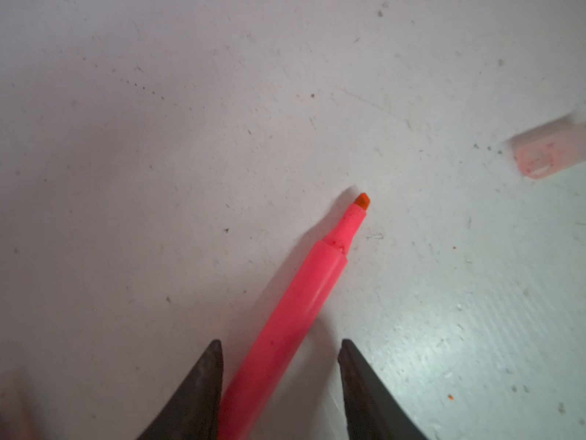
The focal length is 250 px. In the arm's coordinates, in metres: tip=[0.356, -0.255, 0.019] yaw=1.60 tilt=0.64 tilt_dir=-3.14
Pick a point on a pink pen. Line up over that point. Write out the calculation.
Pink pen: pixel (292, 304)
Going straight down, the gripper lands at: (279, 357)
Gap right in the image ≈ 0.005 m
Gap up in the image ≈ 0.020 m
Image right, in the arm's axes = (cos(yaw), sin(yaw)) = (cos(1.60), sin(1.60)) = (-0.029, 1.000)
Image up, in the arm's axes = (-sin(yaw), cos(yaw)) = (-1.000, -0.029)
Move = gap right × image right + gap up × image up = 0.005 × (-0.029, 1.000) + 0.020 × (-1.000, -0.029) = (-0.020, 0.004) m
New position = tip + move = (0.356, -0.255) + (-0.020, 0.004) = (0.336, -0.251) m
Distance to move = √((-0.020)² + 0.004²) = 0.02040 m
Lined up before moving (within 0.02 m)? 0.02040 ≥ 0.02, so no
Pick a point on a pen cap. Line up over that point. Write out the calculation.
Pen cap: pixel (567, 147)
Going straight down, the gripper lands at: (279, 357)
Gap right in the image ≈ 0.131 m
Gap up in the image ≈ 0.081 m
Image right, in the arm's axes = (cos(yaw), sin(yaw)) = (cos(1.60), sin(1.60)) = (-0.029, 1.000)
Image up, in the arm's axes = (-sin(yaw), cos(yaw)) = (-1.000, -0.029)
Move = gap right × image right + gap up × image up = 0.131 × (-0.029, 1.000) + 0.081 × (-1.000, -0.029) = (-0.085, 0.129) m
New position = tip + move = (0.356, -0.255) + (-0.085, 0.129) = (0.271, -0.126) m
Distance to move = √((-0.085)² + 0.129²) = 0.154 m
Lined up before moving (within 0.02 m)? 0.154 ≥ 0.02, so no
